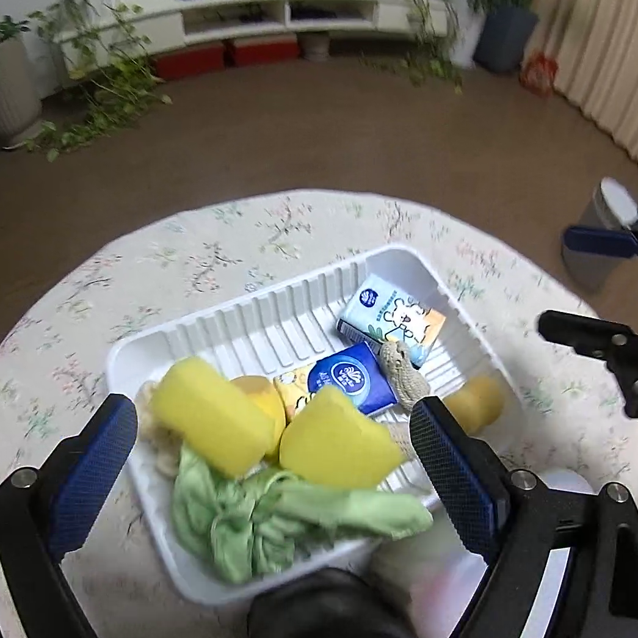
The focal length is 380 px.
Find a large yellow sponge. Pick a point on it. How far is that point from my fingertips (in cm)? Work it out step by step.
Where the fingertips would meet: pixel (269, 396), depth ≈ 13.1 cm
Large yellow sponge: pixel (212, 427), depth ≈ 17.5 cm
Ahead = object depth - fingertip depth = 17.5 - 13.1 = 4.4 cm
Right of the fingertips ≈ -2.8 cm
Down from the fingertips ≈ 2.8 cm
Straight-line distance = √(ahead² + right² + down²) = √(4.4² + (-2.8)² + 2.8²) = 5.9 cm
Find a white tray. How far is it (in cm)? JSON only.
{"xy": [212, 323], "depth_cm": 28.1}
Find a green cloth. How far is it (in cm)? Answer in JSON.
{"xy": [274, 518], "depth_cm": 16.9}
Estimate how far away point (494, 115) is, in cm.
148.1
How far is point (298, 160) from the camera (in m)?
1.172
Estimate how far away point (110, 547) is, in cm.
20.0
